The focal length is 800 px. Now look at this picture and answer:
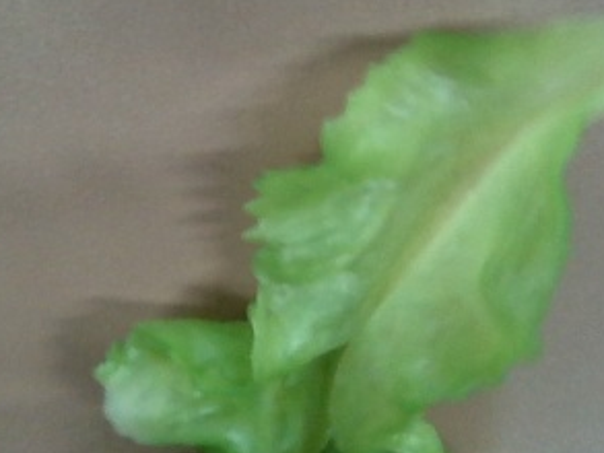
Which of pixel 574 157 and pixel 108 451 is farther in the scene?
pixel 108 451

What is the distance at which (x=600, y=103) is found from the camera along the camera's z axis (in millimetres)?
137

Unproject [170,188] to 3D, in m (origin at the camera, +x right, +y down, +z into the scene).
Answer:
(-0.023, -0.007, 0.144)

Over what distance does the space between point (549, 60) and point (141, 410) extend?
0.09 meters

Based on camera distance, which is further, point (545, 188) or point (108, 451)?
point (108, 451)

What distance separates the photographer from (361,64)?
136 millimetres

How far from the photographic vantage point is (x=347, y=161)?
5.07 inches

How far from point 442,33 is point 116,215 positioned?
66mm

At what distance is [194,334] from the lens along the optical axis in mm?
144

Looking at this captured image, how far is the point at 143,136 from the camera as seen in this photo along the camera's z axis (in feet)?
0.46

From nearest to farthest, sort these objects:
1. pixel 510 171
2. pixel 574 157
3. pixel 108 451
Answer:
1. pixel 510 171
2. pixel 574 157
3. pixel 108 451

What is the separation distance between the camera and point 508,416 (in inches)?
6.86

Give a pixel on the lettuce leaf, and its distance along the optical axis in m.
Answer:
(400, 314), 0.126 m

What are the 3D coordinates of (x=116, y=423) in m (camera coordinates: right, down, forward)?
(-0.033, 0.035, 0.144)

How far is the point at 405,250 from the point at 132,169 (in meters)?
0.05

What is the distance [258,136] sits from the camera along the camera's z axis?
0.462ft

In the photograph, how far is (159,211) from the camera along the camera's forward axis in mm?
145

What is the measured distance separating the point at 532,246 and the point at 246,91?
5.4cm
